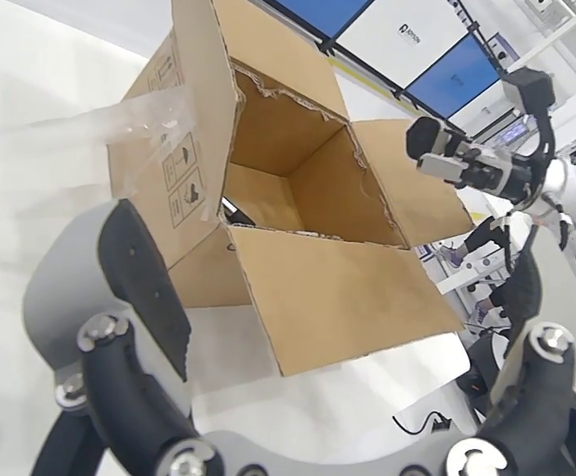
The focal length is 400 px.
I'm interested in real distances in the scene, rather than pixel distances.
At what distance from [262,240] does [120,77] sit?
0.39 metres

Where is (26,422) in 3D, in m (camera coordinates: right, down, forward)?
(-0.188, 0.132, 0.304)

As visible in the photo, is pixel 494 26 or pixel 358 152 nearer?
pixel 358 152

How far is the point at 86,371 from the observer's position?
8.2 centimetres

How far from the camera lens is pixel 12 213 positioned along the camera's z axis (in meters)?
0.37

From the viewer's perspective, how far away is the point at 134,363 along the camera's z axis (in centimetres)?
8.4

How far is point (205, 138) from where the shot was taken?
0.927ft

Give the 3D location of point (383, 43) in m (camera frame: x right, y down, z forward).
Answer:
(0.881, -1.808, 3.444)

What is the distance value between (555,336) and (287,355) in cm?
19.5

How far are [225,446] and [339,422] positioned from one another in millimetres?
484

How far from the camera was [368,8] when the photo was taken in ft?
9.91

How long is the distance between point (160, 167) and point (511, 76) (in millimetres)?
365

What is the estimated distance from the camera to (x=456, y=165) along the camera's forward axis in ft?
1.33

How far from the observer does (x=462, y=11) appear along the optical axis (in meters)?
3.33

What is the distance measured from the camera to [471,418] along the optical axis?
1.84m

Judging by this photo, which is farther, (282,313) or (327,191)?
(327,191)

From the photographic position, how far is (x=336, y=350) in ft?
0.94

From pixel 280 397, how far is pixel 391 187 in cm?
30.7

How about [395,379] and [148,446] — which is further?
[395,379]

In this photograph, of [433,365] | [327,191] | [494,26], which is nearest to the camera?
[327,191]

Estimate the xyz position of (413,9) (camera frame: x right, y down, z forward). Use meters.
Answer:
(1.080, -2.000, 3.168)

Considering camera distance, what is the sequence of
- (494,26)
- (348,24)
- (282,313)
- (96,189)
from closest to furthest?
(282,313) < (96,189) < (348,24) < (494,26)

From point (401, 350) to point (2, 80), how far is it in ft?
2.18
